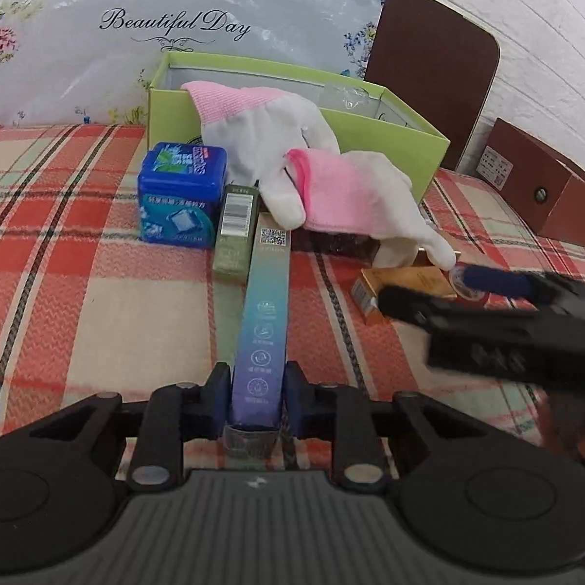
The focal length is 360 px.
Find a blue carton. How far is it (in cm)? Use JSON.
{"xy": [182, 177], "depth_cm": 21.1}
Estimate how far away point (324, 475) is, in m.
0.06
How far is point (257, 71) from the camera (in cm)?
36.7
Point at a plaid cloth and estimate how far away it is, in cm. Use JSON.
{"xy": [19, 296], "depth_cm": 19.1}
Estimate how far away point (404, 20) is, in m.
0.34
